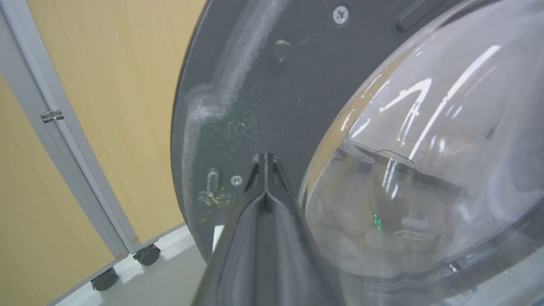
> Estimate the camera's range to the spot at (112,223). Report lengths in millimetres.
Approximately 538 mm.
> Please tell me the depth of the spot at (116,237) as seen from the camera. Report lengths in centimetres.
Approximately 55.7 cm.
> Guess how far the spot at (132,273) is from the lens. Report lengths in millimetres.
639 mm or so.
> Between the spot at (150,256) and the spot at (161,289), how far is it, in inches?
4.3 in or so.
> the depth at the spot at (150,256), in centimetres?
It's roughly 65.4 cm from the lens.
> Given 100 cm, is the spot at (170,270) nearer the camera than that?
yes
